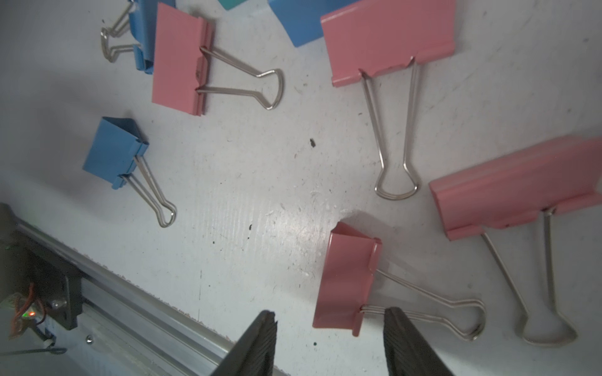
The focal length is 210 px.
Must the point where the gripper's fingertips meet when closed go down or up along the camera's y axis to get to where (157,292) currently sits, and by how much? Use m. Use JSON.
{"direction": "down", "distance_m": 0.024}

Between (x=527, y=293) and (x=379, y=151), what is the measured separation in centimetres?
8.1

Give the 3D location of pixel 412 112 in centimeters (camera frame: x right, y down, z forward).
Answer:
(4.2, -3.4, 9.1)

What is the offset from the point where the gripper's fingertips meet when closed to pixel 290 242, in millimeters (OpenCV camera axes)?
(-18, -26, 29)

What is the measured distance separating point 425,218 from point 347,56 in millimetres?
74

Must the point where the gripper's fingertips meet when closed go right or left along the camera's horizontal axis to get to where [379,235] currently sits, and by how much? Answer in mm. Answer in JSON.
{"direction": "right", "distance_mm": 27}

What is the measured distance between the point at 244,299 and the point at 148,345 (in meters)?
0.128

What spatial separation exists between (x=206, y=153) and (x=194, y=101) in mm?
29

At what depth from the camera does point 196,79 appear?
119 millimetres

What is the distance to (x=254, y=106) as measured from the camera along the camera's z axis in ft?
0.391

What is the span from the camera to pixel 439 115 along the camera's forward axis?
0.290 ft

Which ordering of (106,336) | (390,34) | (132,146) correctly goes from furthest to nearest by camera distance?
(106,336) > (132,146) > (390,34)

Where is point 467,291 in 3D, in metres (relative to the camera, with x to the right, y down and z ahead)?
(0.068, 0.040, 0.094)

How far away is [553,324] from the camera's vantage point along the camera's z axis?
0.084 metres

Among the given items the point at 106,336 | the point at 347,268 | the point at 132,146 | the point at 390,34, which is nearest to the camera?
the point at 390,34

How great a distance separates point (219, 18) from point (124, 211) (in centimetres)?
16.0

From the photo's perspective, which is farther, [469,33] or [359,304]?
[359,304]

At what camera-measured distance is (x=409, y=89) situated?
91mm

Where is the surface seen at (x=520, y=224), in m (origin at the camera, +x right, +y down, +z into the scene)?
(0.081, 0.010, 0.082)

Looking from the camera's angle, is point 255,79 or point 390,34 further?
point 255,79

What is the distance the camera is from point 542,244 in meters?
0.082

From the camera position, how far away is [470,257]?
9.2 centimetres

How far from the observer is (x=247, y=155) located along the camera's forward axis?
0.125m

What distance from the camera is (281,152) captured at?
0.384 ft

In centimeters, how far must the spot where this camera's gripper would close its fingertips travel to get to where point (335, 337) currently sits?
3.8

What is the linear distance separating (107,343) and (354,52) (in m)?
0.322

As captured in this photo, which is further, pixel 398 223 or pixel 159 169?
pixel 159 169
